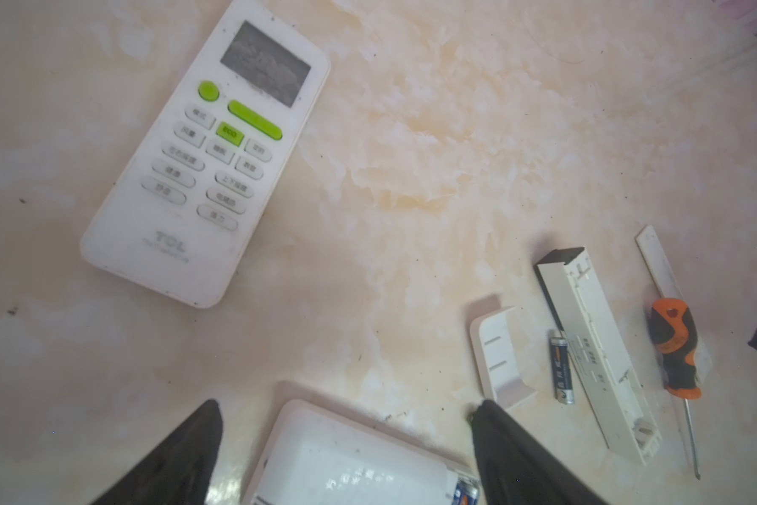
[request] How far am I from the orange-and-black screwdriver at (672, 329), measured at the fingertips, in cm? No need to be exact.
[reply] 31
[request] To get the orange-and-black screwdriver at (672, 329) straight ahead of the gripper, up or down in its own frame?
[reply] down
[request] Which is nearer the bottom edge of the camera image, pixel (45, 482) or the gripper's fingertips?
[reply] pixel (45, 482)
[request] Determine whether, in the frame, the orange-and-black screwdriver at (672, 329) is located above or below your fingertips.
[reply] above
